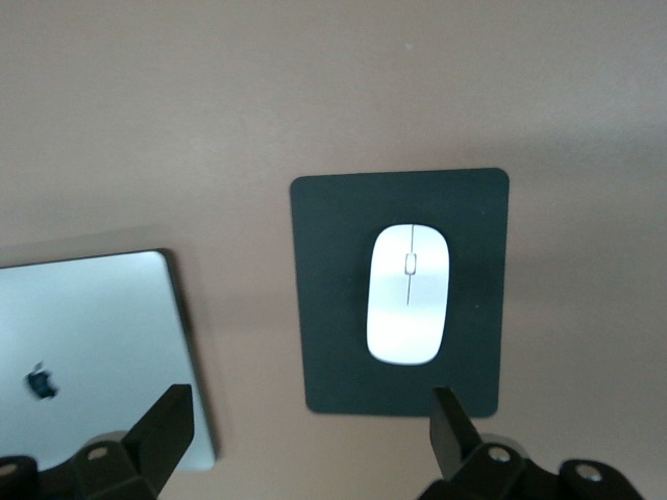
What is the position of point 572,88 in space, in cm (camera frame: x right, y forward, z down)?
(16.3, 27.7, -11.5)

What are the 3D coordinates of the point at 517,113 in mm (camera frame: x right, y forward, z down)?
(128, 285, -100)

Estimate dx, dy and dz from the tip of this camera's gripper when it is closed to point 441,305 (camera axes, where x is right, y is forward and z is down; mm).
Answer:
(87, 131, -25)

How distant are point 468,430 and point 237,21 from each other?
0.987 ft

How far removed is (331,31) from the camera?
0.935 feet

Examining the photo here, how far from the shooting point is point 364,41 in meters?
0.284

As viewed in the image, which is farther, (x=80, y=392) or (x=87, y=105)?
(x=80, y=392)

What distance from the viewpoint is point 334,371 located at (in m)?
0.348

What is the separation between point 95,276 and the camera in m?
0.340

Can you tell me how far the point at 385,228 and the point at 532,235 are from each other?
11.1 centimetres

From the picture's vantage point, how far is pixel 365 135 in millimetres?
299

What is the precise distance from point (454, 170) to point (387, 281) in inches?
3.81

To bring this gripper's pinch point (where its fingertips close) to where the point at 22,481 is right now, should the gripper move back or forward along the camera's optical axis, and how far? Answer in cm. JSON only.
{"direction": "back", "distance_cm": 7.0}

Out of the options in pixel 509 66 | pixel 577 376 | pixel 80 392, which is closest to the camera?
pixel 509 66

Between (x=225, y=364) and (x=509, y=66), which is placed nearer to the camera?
(x=509, y=66)

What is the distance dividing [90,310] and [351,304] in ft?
0.747

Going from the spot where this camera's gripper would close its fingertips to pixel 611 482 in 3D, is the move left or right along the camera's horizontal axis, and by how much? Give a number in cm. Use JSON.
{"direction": "right", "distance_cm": 7.4}

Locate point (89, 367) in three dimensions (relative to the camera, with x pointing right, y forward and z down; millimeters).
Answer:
(-225, 363, 102)

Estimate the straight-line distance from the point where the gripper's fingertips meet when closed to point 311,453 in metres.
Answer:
0.240

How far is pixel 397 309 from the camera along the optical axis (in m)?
0.296

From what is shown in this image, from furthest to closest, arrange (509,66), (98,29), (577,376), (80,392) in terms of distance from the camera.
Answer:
(80,392), (577,376), (98,29), (509,66)

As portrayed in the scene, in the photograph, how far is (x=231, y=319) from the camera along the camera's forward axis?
0.347 metres

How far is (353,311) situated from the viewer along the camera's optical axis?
33.3 centimetres

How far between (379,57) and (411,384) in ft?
0.851

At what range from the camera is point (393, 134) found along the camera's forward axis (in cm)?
29.7

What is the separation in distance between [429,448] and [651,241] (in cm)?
24.4
